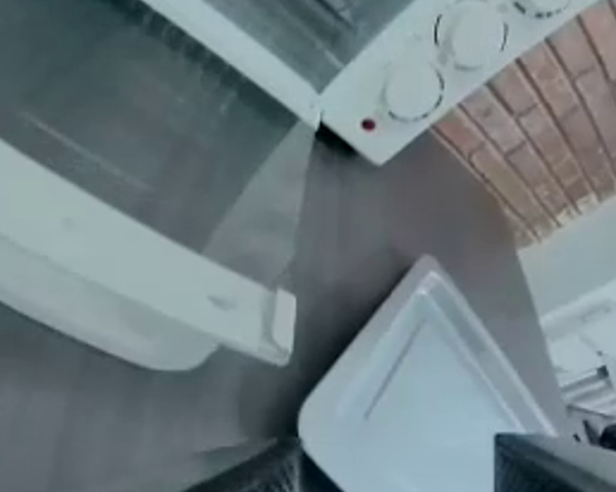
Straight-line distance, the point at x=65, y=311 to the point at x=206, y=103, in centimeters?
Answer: 17.8
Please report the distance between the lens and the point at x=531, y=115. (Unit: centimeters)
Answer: 54.4
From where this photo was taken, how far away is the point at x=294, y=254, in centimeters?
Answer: 23.9
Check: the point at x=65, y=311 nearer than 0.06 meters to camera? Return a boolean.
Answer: false
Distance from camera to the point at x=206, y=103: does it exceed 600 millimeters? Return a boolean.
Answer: false
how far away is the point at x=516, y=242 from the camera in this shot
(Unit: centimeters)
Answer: 80.5
